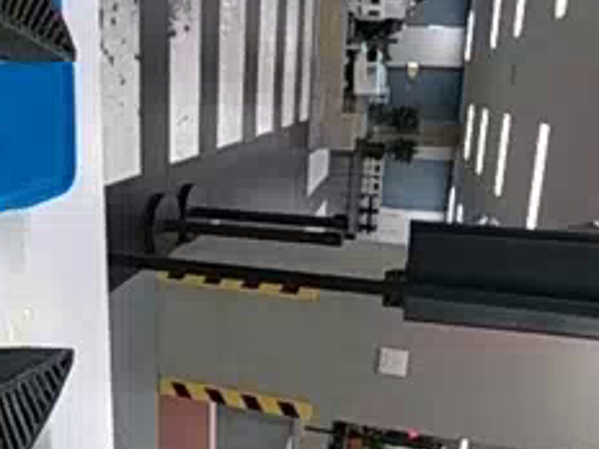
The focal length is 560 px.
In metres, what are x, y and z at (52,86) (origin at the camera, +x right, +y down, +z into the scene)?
(-0.216, -0.121, 0.472)

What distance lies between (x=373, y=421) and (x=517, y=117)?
19.238 ft

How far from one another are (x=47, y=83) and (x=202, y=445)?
3.586m

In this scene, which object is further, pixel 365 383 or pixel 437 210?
pixel 437 210

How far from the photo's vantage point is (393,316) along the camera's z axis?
8.406 ft

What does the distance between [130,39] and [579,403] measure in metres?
2.462

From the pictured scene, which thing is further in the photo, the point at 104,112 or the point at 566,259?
the point at 104,112

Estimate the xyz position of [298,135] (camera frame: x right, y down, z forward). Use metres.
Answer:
(-0.023, -0.971, 6.054)

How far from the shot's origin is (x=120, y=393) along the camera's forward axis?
2470mm

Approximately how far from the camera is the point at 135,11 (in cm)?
223.8

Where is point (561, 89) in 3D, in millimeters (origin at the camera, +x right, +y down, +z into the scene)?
(2640, -1378, 5730)

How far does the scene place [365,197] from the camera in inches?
510.50

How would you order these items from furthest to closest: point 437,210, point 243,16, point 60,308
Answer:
point 437,210
point 243,16
point 60,308

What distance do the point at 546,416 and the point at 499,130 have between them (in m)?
6.591

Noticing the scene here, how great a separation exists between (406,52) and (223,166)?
31.238 feet

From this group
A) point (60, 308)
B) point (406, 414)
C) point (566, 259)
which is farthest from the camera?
point (406, 414)

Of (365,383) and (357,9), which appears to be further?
(357,9)

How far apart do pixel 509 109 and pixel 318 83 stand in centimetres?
286.2

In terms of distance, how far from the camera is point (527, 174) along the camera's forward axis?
21.887ft

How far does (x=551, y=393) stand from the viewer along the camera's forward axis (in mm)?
2514

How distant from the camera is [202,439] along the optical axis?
3656mm

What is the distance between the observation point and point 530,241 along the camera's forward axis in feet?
5.768

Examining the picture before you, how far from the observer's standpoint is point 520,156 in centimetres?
710.1
